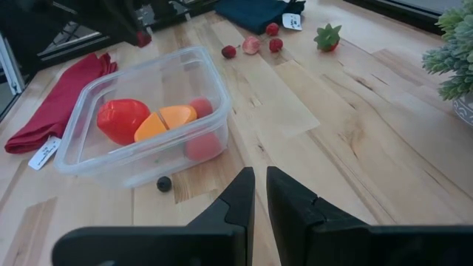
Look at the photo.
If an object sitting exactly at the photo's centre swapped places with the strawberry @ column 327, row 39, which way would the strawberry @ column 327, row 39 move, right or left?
left
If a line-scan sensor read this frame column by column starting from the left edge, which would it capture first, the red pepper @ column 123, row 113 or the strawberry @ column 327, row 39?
the red pepper
